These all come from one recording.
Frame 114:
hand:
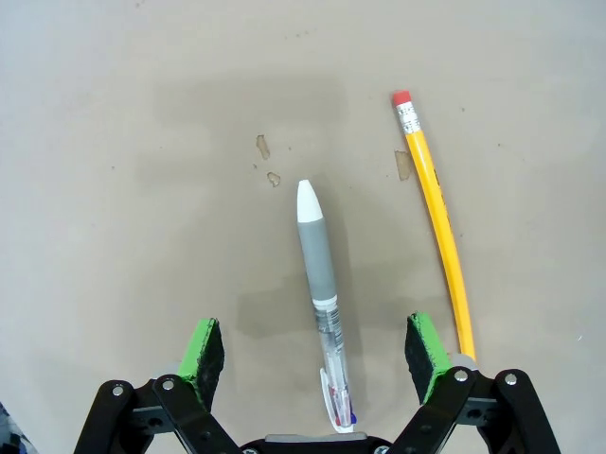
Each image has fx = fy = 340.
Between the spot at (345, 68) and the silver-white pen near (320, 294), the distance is 9.4 centimetres.
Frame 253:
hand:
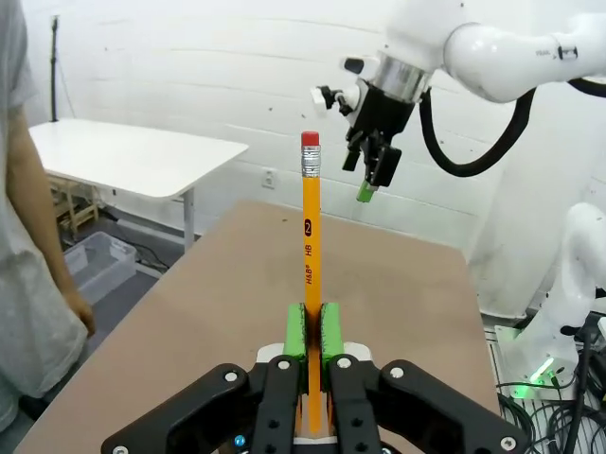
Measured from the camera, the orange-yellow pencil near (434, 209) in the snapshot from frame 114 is 13.4 centimetres away.
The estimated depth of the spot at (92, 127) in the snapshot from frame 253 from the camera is 132.0 centimetres.
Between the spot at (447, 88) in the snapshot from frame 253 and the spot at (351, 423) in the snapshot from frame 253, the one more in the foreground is the spot at (351, 423) in the snapshot from frame 253.
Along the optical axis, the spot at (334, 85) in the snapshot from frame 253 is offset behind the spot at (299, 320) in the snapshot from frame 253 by 142.2 centimetres.
